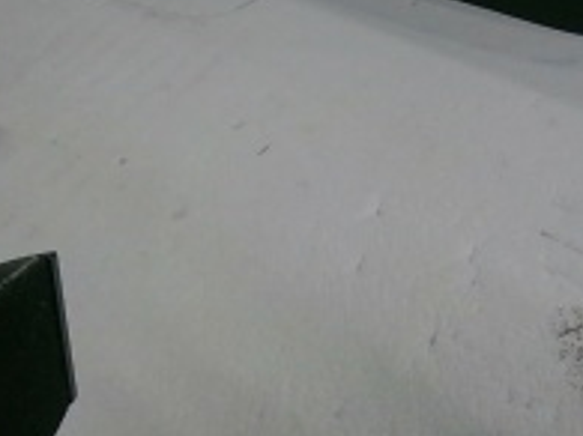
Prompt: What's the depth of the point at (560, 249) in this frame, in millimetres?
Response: I'd estimate 160 mm.

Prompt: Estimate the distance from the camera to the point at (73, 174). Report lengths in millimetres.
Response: Estimated at 202 mm.

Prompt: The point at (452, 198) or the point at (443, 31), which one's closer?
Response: the point at (452, 198)

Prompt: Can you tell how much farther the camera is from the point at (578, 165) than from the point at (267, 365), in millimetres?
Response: That's about 28 mm.

